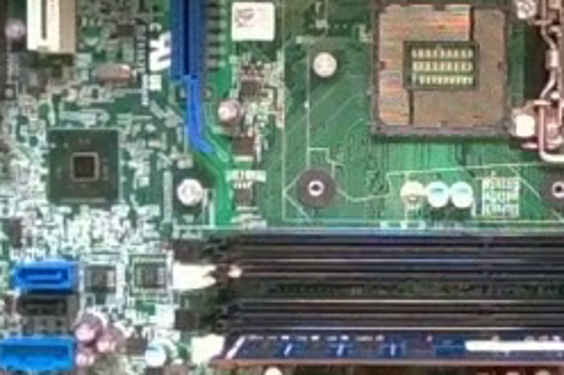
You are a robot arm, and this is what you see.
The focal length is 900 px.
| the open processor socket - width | 0.04 meters |
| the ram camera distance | 0.26 meters |
